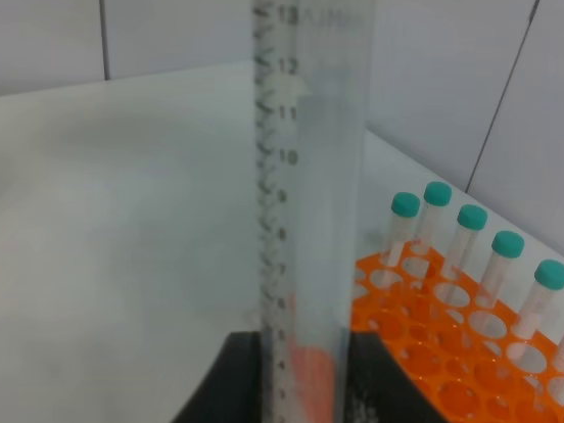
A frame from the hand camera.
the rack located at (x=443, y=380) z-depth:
43 centimeters
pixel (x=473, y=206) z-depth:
49 centimeters
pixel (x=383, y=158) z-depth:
78 centimeters
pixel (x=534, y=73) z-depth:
65 centimeters
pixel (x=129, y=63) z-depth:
88 centimeters
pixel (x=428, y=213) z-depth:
51 centimeters
